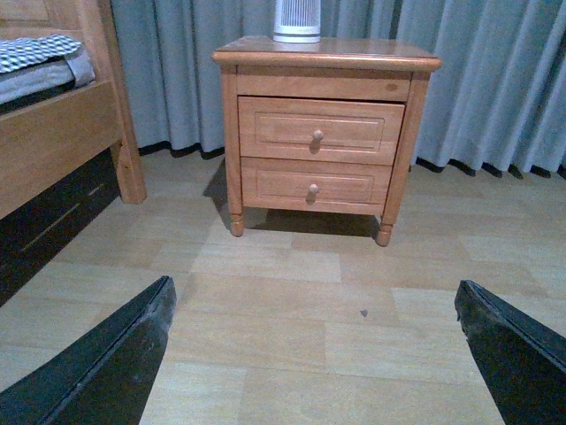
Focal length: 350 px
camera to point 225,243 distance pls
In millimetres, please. 987 mm
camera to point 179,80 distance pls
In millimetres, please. 1211 mm
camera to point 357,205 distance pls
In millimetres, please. 890 mm
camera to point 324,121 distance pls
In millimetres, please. 795 mm
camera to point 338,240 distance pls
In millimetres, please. 1004 mm
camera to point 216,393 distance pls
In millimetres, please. 598 mm
